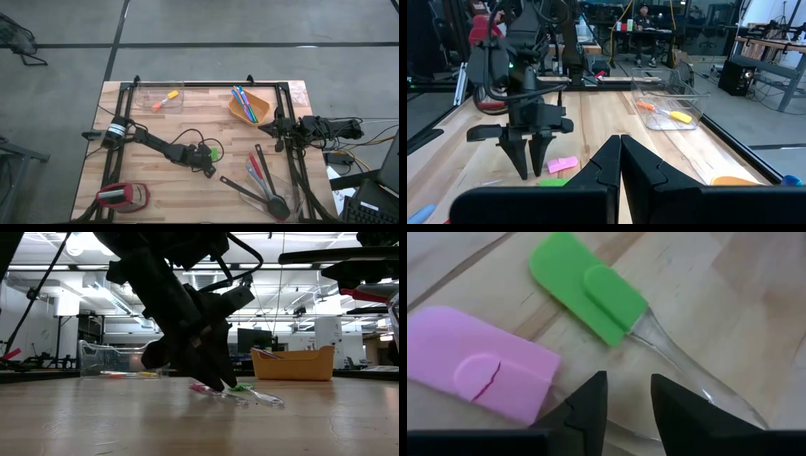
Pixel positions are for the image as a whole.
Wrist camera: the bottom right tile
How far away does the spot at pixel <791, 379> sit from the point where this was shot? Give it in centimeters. about 14.0 cm
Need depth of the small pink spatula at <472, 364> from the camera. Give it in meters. about 0.083 m
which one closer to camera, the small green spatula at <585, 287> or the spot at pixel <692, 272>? the small green spatula at <585, 287>
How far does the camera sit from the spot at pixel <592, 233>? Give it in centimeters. about 11.1 cm
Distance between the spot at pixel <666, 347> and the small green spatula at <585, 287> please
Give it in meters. about 0.049 m
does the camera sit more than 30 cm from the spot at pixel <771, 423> no
